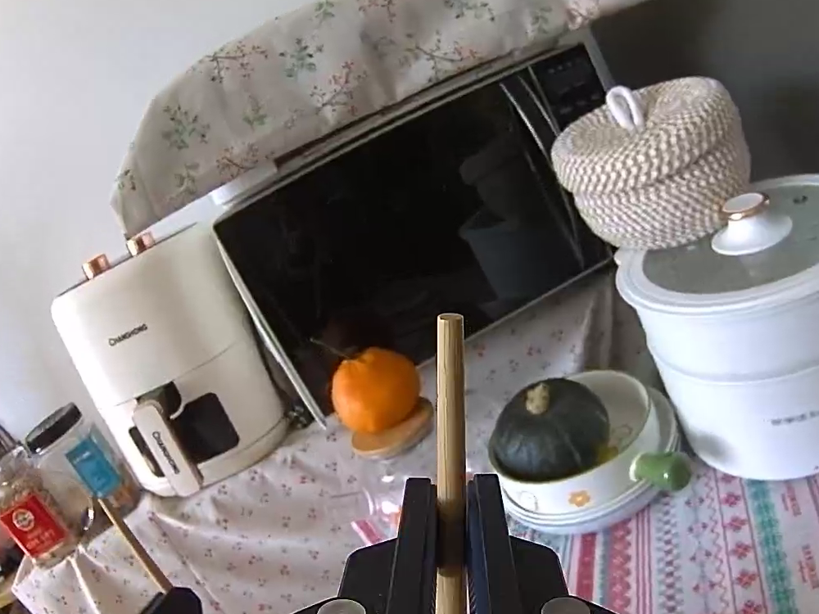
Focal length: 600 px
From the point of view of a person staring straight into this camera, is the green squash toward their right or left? left
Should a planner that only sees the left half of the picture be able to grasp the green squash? no
